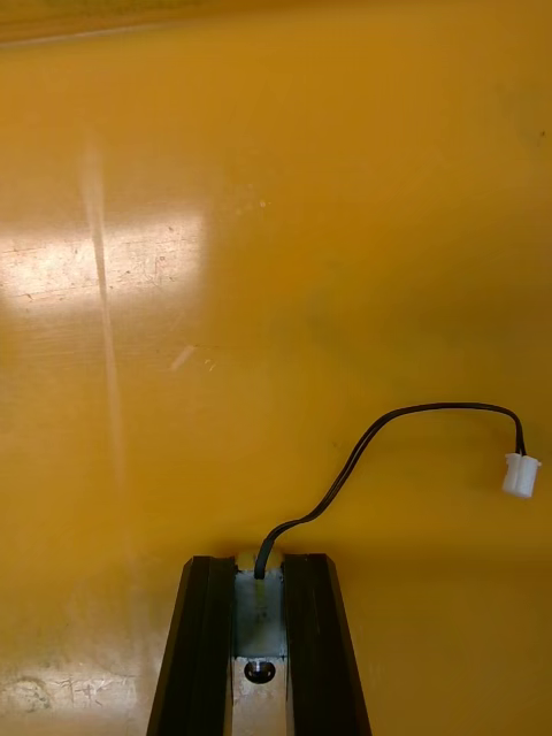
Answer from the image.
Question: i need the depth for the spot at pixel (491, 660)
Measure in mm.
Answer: 104 millimeters

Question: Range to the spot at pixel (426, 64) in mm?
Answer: 94 millimeters

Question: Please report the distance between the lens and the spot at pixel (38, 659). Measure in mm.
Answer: 109 millimeters

